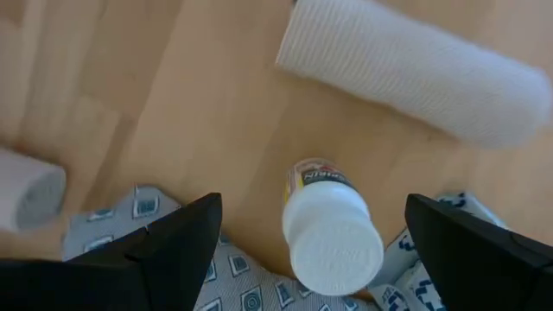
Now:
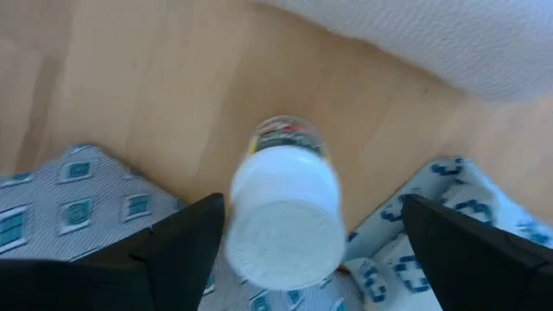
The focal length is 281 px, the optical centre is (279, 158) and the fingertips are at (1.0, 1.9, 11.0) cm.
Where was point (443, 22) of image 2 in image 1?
[438, 89]
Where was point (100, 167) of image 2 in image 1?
[161, 205]
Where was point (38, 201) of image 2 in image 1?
[118, 233]
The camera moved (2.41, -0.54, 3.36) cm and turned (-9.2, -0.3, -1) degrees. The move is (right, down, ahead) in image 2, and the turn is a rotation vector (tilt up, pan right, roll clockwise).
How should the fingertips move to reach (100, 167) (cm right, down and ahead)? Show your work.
Match in image 1: (161, 205)
Lens distortion: small
Without the rotation = (161, 205) rotated by (9.2, 0.3, 1) degrees = (164, 157)
Shift in x = 164 − 100 = 64 px
Pixels from centre = 164 − 279 = -115 px
Depth = (focal length × move right − pixels from centre × move ahead) ÷ shift = (281 × 2.41 − (-115) × 3.36) ÷ 64 = (677.21 − (-386.4)) ÷ 64 = 1063.61 ÷ 64 = 16.6 cm
Right of the camera = (x − centre x) × depth ÷ focal length = (100 − 279) × 16.6 ÷ 281 = -10.6 cm
Down from the camera = (y − centre y) × depth ÷ focal length = (167 − 158) × 16.6 ÷ 281 = 0.5 cm
From the fingertips = (right, down, depth) − fingertips = (-10.6, 0.5, 16.6) − (1.0, 1.9, 11.0) = (-11.6, -1.4, 5.6) cm
If I closed now, would that point be between the fingertips? no
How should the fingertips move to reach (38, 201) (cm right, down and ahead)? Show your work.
Match in image 1: (118, 233)
Lens distortion: small
Without the rotation = (118, 233) rotated by (9.2, 0.3, 1) degrees = (124, 183)
Shift in x = 124 − 38 = 86 px
Pixels from centre = 124 − 279 = -155 px
Depth = (focal length × move right − pixels from centre × move ahead) ÷ shift = (281 × 2.41 − (-155) × 3.36) ÷ 86 = (677.21 − (-520.8)) ÷ 86 = 1198.01 ÷ 86 = 13.9 cm
Right of the camera ≈ -12.1 cm
Down from the camera ≈ 2.2 cm
From the fingertips = (right, down, depth) − fingertips = (-12.1, 2.2, 13.9) − (1.0, 1.9, 11.0) = (-13.1, 0.3, 2.9) cm
If I closed now, would that point be between the fingertips? no
